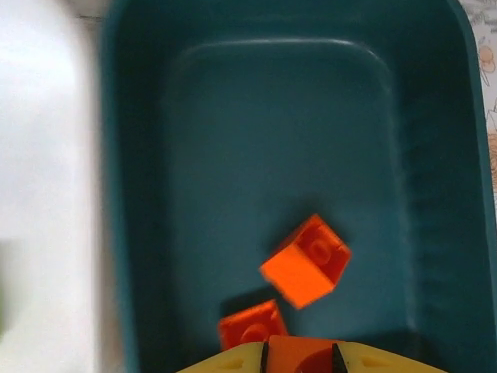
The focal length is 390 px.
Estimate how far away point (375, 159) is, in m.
0.235
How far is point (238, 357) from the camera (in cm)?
8.2
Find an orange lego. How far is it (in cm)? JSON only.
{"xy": [306, 268], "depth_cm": 19.7}
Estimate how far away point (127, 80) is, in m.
0.172
